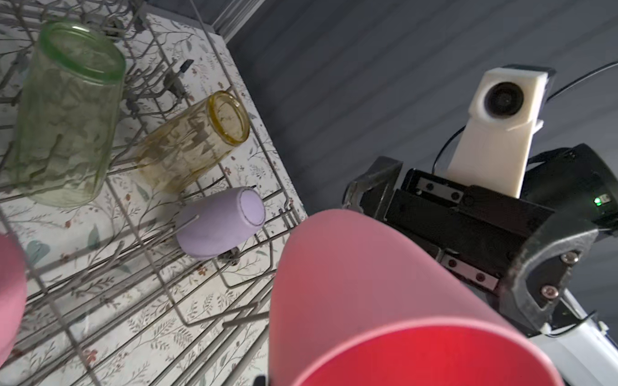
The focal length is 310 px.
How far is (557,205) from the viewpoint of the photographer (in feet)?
0.859

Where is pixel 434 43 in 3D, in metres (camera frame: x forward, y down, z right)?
(0.646, -0.265, 0.235)

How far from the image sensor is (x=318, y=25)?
72.4 cm

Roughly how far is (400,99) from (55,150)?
2.033 feet

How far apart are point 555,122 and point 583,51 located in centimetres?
10.4

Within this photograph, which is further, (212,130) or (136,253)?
(136,253)

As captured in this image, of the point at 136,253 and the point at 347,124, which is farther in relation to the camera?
the point at 347,124

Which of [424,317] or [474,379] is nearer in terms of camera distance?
[424,317]

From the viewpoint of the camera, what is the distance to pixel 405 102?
2.244 feet

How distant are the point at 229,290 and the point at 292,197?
0.321 m

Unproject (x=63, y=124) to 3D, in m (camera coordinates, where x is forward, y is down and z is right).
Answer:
(0.228, -0.052, -0.198)

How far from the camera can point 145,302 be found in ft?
1.143

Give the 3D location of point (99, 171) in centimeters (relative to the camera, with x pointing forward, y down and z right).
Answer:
(27.6, -2.0, -20.4)

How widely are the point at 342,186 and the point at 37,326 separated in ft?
2.076

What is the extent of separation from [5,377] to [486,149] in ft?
1.385

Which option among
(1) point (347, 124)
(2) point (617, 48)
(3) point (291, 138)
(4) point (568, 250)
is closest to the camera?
(4) point (568, 250)

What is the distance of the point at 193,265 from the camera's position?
0.428m

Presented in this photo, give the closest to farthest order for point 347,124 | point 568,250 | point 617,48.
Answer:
point 568,250, point 617,48, point 347,124

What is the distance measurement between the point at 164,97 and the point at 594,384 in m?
0.669

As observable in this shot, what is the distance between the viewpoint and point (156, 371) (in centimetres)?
32.8

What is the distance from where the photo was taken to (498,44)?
1.996 feet

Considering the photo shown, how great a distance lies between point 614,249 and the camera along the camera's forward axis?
0.601 metres

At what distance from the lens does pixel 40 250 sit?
0.282 meters
